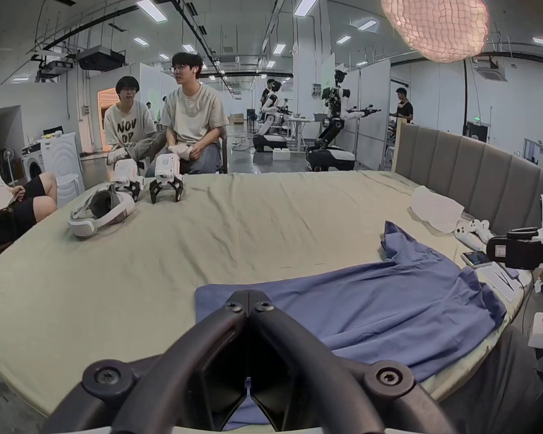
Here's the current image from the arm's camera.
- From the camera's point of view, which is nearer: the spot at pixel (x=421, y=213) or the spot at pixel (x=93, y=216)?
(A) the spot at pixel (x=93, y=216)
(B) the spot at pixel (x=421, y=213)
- (A) the spot at pixel (x=93, y=216)
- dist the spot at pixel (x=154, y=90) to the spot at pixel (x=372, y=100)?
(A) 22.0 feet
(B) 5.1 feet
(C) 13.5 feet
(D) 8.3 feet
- (A) 22.0 feet
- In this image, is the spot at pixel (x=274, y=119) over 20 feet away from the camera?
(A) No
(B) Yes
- (A) No
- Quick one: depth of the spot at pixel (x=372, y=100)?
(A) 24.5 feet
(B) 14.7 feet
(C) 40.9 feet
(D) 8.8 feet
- (D) 8.8 feet
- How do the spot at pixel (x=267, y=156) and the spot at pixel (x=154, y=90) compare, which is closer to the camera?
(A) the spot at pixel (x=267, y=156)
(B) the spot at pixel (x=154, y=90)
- (A) the spot at pixel (x=267, y=156)
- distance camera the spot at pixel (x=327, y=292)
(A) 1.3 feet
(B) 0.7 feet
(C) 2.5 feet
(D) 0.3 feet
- (A) 1.3 feet
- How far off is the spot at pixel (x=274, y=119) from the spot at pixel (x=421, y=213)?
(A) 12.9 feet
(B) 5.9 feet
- (A) 12.9 feet
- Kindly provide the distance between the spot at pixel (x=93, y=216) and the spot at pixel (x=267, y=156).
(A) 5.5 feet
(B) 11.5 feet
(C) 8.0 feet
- (B) 11.5 feet
